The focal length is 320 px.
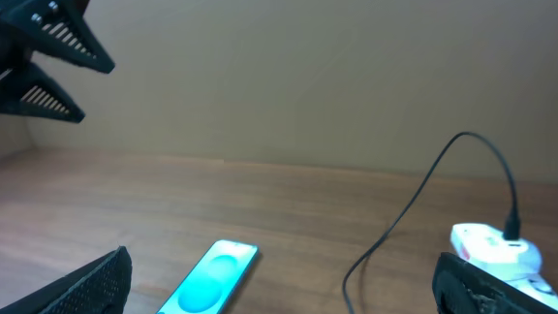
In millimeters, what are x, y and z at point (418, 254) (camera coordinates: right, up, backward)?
(181, -127, -408)

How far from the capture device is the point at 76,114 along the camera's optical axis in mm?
337

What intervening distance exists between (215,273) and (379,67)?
0.43m

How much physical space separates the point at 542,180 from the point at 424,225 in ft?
0.90

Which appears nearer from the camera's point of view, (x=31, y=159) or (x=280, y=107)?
(x=280, y=107)

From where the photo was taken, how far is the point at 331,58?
577mm

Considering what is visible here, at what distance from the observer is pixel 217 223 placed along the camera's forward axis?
50.7cm

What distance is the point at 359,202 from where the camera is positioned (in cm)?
53.3

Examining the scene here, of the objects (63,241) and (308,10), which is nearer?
(63,241)

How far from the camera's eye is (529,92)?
500 mm

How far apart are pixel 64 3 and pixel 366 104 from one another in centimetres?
48.0

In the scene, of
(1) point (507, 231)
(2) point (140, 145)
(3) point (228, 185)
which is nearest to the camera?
(1) point (507, 231)

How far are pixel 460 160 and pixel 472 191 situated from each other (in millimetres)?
69

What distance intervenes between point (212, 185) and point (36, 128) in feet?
2.21

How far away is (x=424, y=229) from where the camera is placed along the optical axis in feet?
1.49

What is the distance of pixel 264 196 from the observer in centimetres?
57.3

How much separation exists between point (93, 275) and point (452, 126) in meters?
0.60

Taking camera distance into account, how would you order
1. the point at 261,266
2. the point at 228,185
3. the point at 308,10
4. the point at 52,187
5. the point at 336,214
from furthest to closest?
the point at 52,187
the point at 228,185
the point at 308,10
the point at 336,214
the point at 261,266

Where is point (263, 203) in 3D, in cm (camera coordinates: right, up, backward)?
(-2.6, -8.0, -55.2)

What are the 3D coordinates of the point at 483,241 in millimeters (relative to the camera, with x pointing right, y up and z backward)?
(222, -92, -337)

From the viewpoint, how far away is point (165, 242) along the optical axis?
1.549 ft

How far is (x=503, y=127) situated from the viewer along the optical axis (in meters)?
0.53

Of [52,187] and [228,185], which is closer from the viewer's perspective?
[228,185]
